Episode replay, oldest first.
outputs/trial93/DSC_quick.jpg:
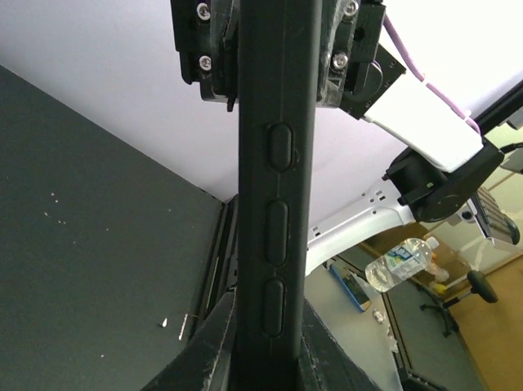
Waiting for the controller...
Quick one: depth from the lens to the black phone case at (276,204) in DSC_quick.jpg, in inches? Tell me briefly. Depth: 2.3 inches.
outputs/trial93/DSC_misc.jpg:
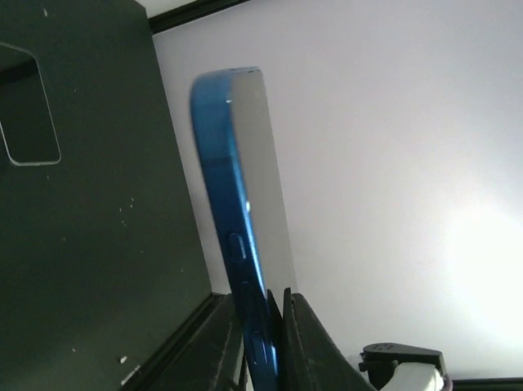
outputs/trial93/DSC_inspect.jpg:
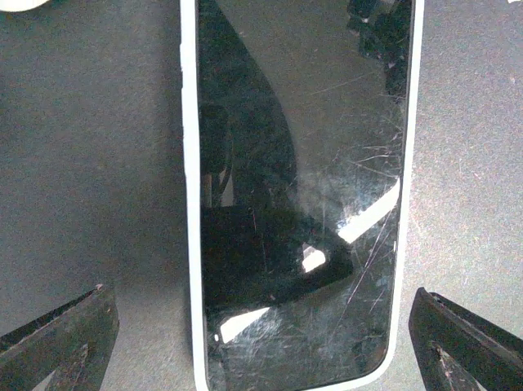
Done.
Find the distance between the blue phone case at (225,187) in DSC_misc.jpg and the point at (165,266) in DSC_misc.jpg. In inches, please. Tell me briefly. Around 24.1 inches, point to point.
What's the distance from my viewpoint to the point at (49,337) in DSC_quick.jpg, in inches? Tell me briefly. Somewhere near 14.4 inches.
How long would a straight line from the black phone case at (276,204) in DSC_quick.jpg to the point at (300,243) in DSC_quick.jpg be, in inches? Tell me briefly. Roughly 0.3 inches in a straight line.
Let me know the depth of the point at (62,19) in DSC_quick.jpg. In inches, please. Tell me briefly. Estimated at 22.8 inches.
